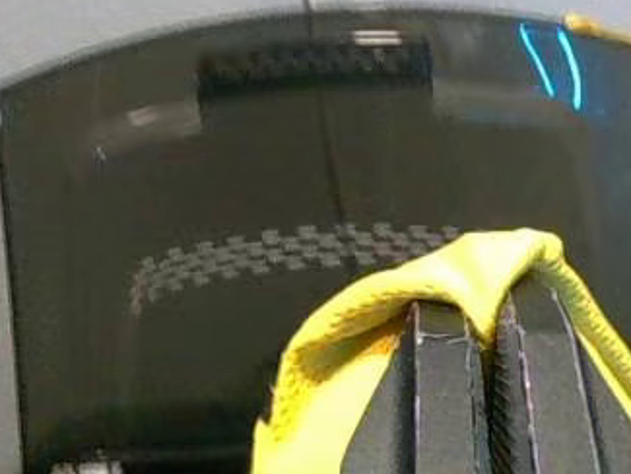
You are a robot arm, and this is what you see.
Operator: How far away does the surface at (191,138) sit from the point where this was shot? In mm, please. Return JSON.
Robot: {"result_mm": 507}
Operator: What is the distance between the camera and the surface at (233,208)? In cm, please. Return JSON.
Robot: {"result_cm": 50.9}
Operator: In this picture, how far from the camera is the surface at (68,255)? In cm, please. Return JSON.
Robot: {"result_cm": 53.0}
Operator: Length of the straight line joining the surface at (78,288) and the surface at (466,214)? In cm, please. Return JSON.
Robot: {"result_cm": 25.6}
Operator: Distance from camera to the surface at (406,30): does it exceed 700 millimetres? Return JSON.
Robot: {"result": false}
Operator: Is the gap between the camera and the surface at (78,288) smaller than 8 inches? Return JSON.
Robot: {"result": false}
